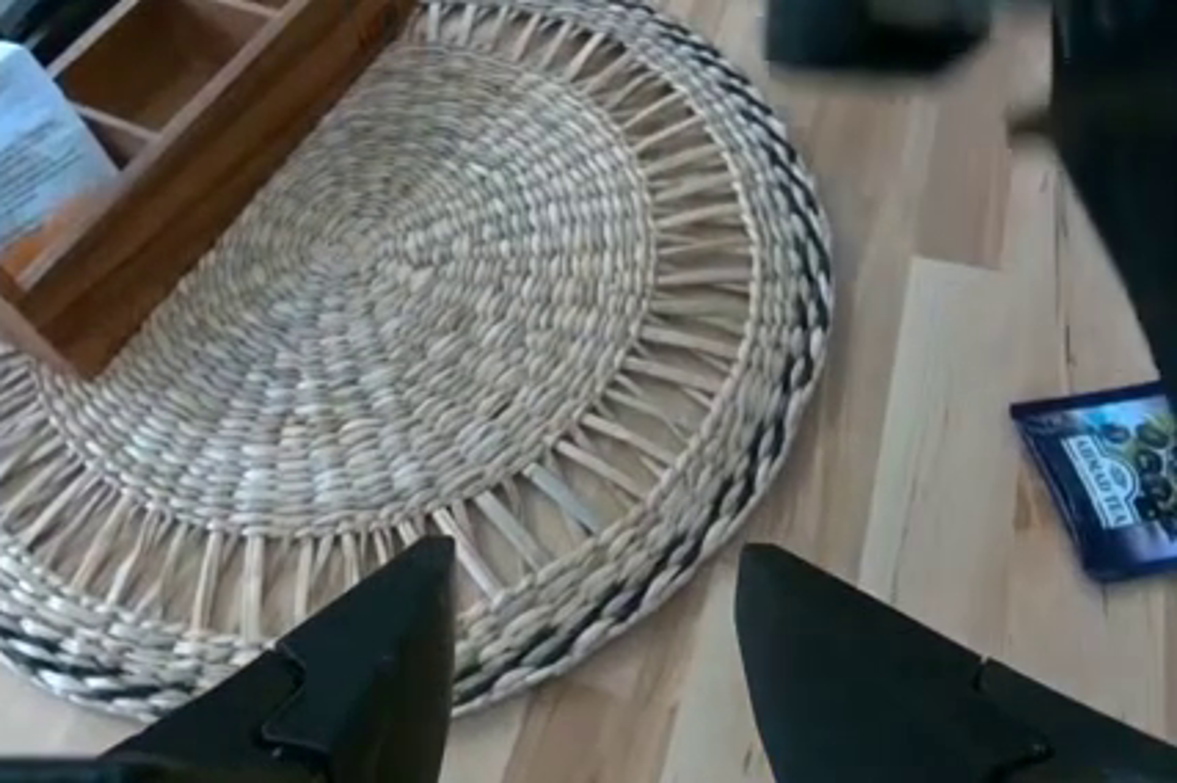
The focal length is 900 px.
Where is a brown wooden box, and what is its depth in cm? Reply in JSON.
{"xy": [230, 51], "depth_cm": 37.9}
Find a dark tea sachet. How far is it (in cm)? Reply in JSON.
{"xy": [1098, 436], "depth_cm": 29.3}
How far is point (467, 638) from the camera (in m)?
0.276
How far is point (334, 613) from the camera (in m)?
0.081
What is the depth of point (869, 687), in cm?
7.4
